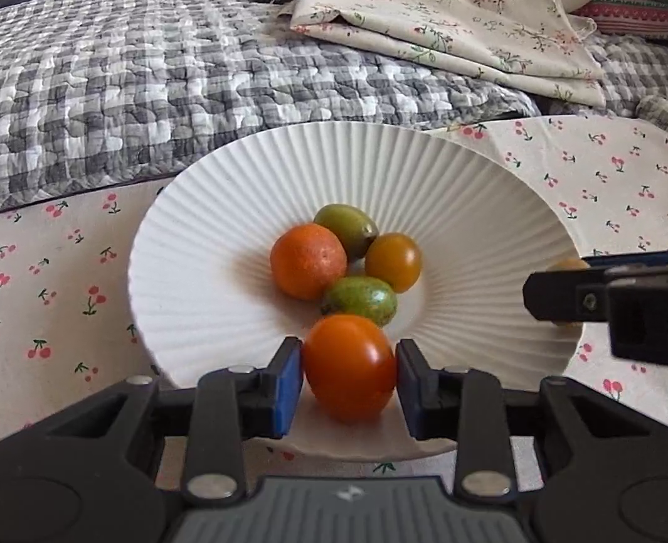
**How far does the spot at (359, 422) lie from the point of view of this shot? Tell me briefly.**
Close to 15.0 centimeters.

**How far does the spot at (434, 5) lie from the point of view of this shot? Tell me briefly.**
Close to 45.5 centimeters.

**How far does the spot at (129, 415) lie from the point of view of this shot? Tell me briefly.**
Close to 8.1 centimeters.

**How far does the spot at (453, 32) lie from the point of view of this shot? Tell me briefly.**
Close to 38.9 centimeters.

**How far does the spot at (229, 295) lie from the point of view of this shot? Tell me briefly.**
Close to 21.4 centimeters.

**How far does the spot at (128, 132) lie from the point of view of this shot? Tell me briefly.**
Close to 29.0 centimeters.

